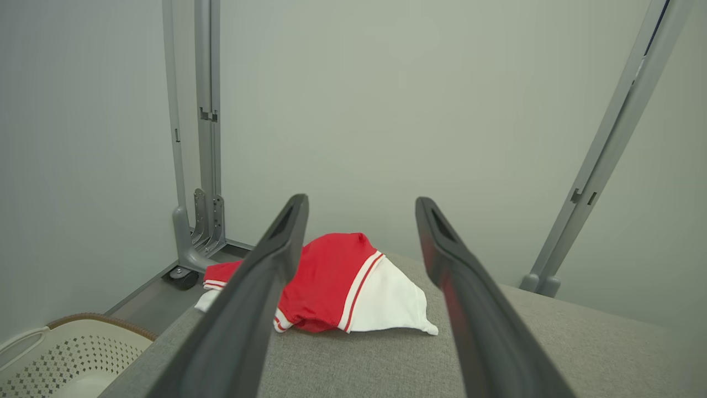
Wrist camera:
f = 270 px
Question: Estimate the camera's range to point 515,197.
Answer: 641 millimetres

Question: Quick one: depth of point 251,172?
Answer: 674 millimetres

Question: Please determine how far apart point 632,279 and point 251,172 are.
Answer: 1014 millimetres

